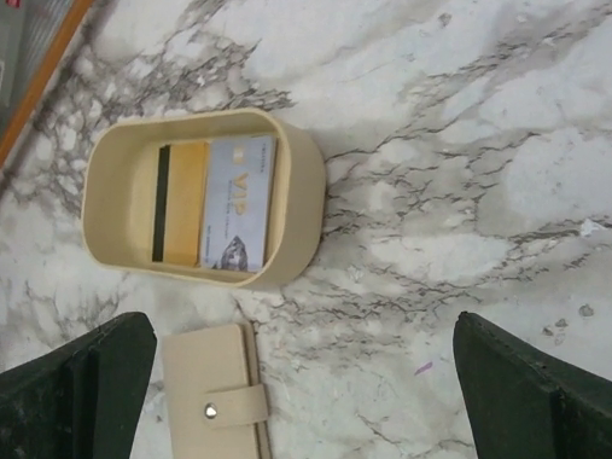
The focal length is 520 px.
Q: Give me the range from the camera to the point at column 129, row 125. Reply in plain English.
A: Roughly 36.7 centimetres from the viewpoint.
Q: Give me the range from the camera to the point at column 390, row 253. Reply in plain English.
A: Roughly 28.8 centimetres from the viewpoint.
Q: Give me the range from the camera to the point at column 459, row 111. Reply in plain English.
A: Roughly 27.4 centimetres from the viewpoint.
Q: Give me the range from the camera to the point at column 200, row 408. Reply in plain English.
A: Roughly 33.3 centimetres from the viewpoint.
Q: Give me the range from the camera to the point at column 70, row 405. Reply in plain English.
A: Roughly 10.0 centimetres from the viewpoint.
Q: Give me the range from the camera to the point at column 99, row 389. Reply in plain English.
A: Roughly 11.3 centimetres from the viewpoint.
